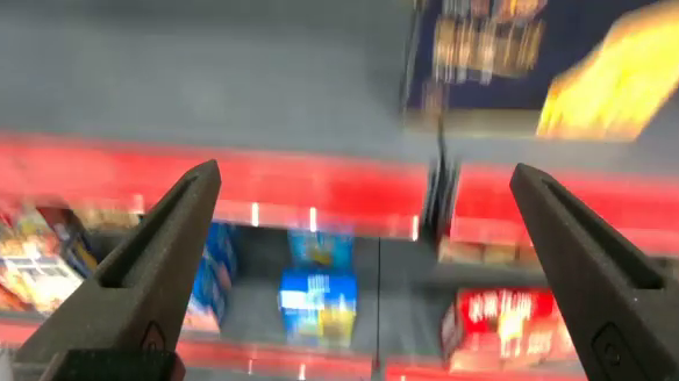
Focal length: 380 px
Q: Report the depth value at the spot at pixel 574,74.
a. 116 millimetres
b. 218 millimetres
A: b. 218 millimetres
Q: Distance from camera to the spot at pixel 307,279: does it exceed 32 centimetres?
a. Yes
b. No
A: a. Yes
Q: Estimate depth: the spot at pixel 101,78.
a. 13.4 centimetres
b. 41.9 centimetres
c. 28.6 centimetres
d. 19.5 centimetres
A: c. 28.6 centimetres
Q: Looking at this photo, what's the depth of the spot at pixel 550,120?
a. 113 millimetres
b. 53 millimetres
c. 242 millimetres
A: c. 242 millimetres
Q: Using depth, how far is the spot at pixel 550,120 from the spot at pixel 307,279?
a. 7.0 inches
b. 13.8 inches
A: b. 13.8 inches
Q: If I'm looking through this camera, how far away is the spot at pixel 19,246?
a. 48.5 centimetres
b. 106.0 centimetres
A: a. 48.5 centimetres
